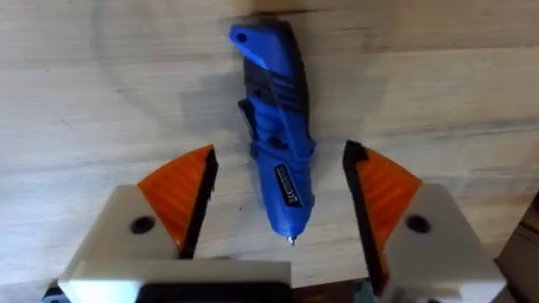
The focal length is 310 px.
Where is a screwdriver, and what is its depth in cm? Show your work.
Pixel: (276, 126)
Edge pixels: (250, 135), (308, 127)
Size in the image = sqrt((308 - 250)^2 + (135 - 127)^2) = 59 px
Real size ≈ 4.8 cm
Distance = focal length * real size / size in the image = 310 * 4.8 / 59 = 25.2 cm
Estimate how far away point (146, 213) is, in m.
0.141
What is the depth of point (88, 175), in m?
0.271
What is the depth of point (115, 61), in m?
0.230
